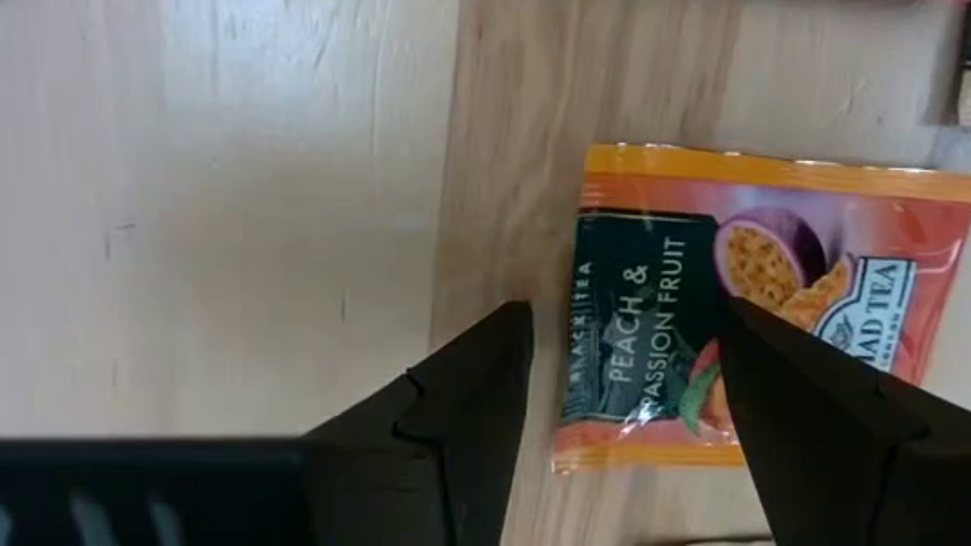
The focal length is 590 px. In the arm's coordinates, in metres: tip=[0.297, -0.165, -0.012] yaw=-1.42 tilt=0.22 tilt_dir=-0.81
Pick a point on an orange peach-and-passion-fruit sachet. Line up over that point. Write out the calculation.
Orange peach-and-passion-fruit sachet: pixel (787, 302)
Where the gripper would land: (627, 328)
Offset right in the picture ≈ 0.027 m
Offset up in the picture ≈ 0.006 m
Picture right, in the arm's axes = (cos(yaw), sin(yaw)) = (cos(-1.42), sin(-1.42)) = (0.150, -0.989)
Picture up, in the arm's axes = (-sin(yaw), cos(yaw)) = (0.989, 0.150)
Move = offset right × picture right + offset up × picture up = 0.027 × (0.150, -0.989) + 0.006 × (0.989, 0.150) = (0.010, -0.026) m
New position = tip + move = (0.297, -0.165) + (0.010, -0.026) = (0.307, -0.191) m
Distance to move = √(0.010² + (-0.026)²) = 0.028 m
Lined up before moving (within 0.02 m)? 0.028 ≥ 0.02, so no
